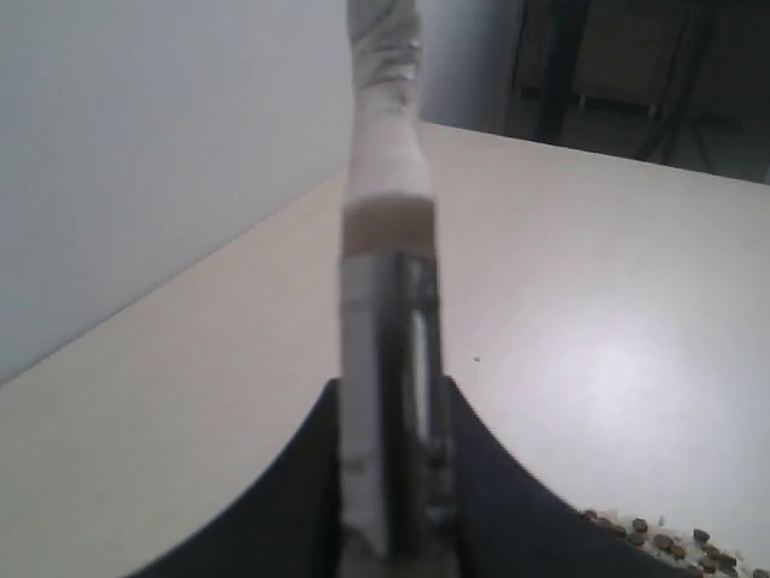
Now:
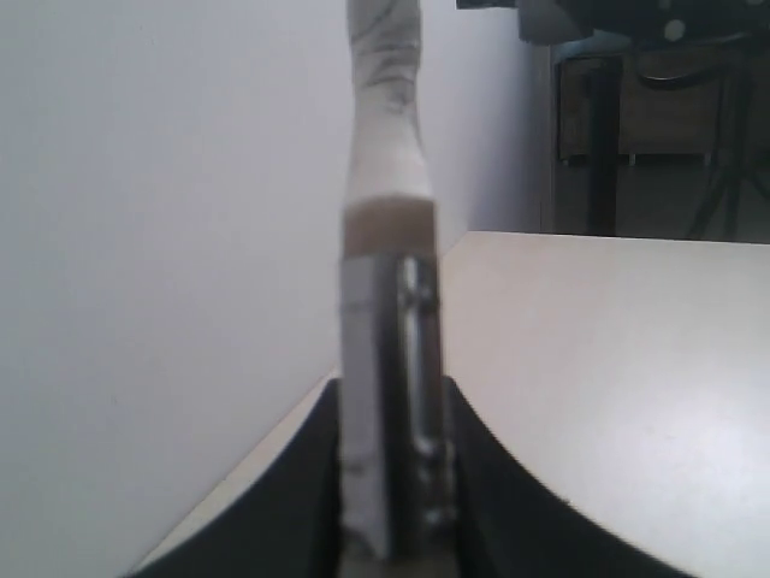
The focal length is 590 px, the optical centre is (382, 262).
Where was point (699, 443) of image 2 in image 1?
[608, 326]
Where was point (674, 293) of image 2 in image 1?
[607, 201]
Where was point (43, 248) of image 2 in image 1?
out of view
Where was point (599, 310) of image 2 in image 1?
[535, 206]
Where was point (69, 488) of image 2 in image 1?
out of view
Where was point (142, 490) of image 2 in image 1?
[36, 297]
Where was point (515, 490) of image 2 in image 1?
on the gripper
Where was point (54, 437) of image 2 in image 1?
out of view
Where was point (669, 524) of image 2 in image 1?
[569, 387]
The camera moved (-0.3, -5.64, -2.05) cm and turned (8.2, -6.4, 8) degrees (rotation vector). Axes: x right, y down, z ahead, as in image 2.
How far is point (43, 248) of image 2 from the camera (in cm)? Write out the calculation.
Same point in image 1: out of view, so can't triangulate
Depth: about 36.4 cm
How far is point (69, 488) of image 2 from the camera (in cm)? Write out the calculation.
Same point in image 1: out of view, so can't triangulate
Depth: about 39.6 cm
